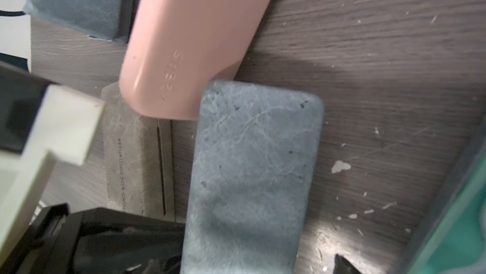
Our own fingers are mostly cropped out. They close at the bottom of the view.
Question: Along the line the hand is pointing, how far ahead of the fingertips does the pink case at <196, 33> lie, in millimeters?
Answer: about 65 millimeters

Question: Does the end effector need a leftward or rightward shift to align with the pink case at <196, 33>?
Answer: left

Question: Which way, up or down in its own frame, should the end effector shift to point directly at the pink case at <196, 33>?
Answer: up

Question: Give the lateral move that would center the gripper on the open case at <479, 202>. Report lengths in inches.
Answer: 4 inches right

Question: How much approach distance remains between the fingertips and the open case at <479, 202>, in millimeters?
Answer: about 8 millimeters

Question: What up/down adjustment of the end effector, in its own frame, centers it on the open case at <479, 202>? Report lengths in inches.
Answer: 1 inch up

